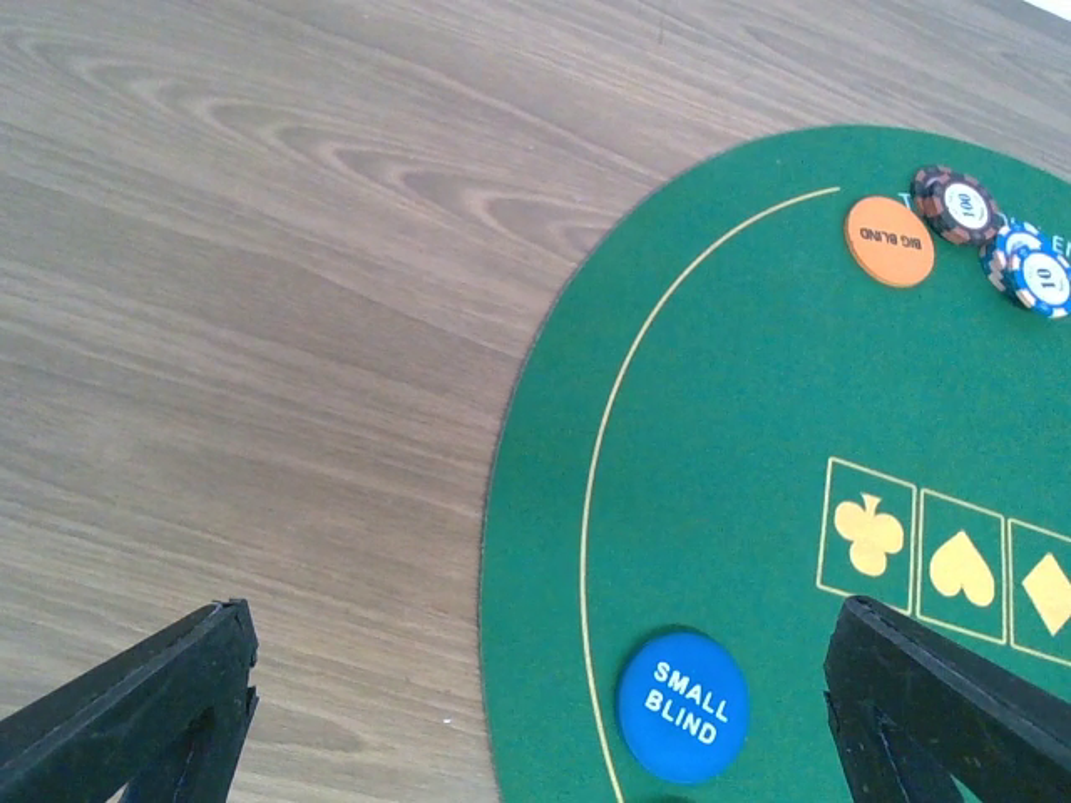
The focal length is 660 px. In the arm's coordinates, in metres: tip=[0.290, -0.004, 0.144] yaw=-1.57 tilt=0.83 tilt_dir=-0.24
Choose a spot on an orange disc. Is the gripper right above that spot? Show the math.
Orange disc: at (891, 243)
Where the gripper would land: (436, 647)
Error right in the picture ≈ 0.211 m
Error up in the picture ≈ 0.184 m
Picture right, in the arm's axes = (cos(yaw), sin(yaw)) = (cos(-1.57), sin(-1.57)) = (0.001, -1.000)
Picture up, in the arm's axes = (-sin(yaw), cos(yaw)) = (1.000, 0.001)
Move = error right × picture right + error up × picture up = 0.211 × (0.001, -1.000) + 0.184 × (1.000, 0.001) = (0.184, -0.211) m
Target = tip + move = (0.290, -0.004) + (0.184, -0.211) = (0.474, -0.215) m
Length of the move = √(0.184² + (-0.211)²) = 0.280 m
Lined up (within 0.02 m)? 0.280 ≥ 0.02, so no
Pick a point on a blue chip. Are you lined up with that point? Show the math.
Blue chip: at (681, 690)
Where the gripper would land: (436, 647)
Error right in the picture ≈ 0.084 m
Error up in the picture ≈ -0.014 m
Picture right, in the arm's axes = (cos(yaw), sin(yaw)) = (cos(-1.57), sin(-1.57)) = (0.001, -1.000)
Picture up, in the arm's axes = (-sin(yaw), cos(yaw)) = (1.000, 0.001)
Move = error right × picture right + error up × picture up = 0.084 × (0.001, -1.000) + (-0.014) × (1.000, 0.001) = (-0.014, -0.084) m
Target = tip + move = (0.290, -0.004) + (-0.014, -0.084) = (0.276, -0.088) m
Length of the move = √((-0.014)² + (-0.084)²) = 0.085 m
Lined up (within 0.02 m)? 0.085 ≥ 0.02, so no
